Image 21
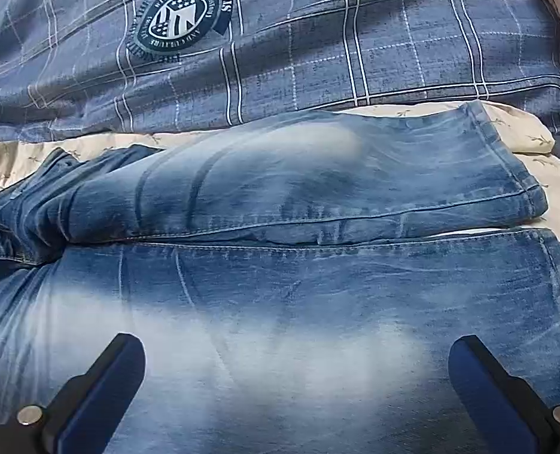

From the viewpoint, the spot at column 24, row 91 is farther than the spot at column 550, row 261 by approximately 26.3 centimetres.
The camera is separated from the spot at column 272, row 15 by 41.6 centimetres.
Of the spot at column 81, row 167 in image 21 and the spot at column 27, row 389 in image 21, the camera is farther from the spot at column 81, row 167 in image 21.
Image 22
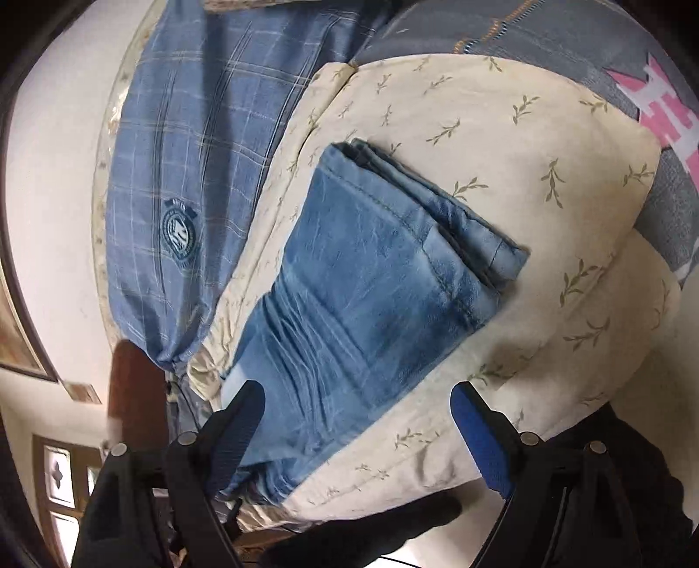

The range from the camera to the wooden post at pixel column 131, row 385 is 85.7 centimetres.
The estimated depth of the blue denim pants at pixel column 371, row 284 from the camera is 18.1 centimetres.
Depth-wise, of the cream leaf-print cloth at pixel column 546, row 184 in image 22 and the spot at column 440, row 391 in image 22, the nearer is the cream leaf-print cloth at pixel column 546, row 184 in image 22.
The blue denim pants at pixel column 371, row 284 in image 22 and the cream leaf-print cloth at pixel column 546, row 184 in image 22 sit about 12.7 centimetres from each other.
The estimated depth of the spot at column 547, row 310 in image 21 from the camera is 16.1 centimetres.
